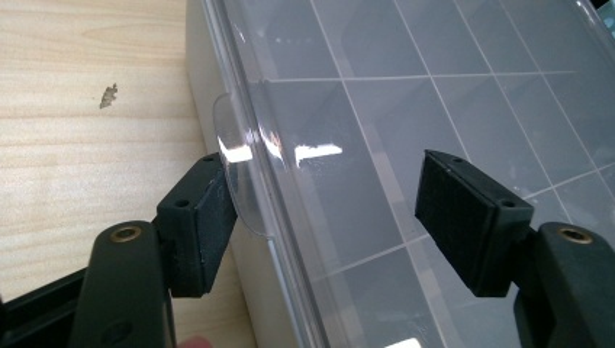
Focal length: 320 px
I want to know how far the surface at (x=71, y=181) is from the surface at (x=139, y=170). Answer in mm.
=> Around 28mm, point to point.
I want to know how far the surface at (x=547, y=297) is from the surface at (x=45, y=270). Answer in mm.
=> Around 167mm, point to point.
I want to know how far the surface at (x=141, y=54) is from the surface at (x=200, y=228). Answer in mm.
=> Around 150mm, point to point.
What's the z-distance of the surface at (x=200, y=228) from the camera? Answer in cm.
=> 7.1cm from the camera.
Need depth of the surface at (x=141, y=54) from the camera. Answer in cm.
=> I'd say 17.7cm.
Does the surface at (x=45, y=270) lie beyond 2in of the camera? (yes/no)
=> Yes
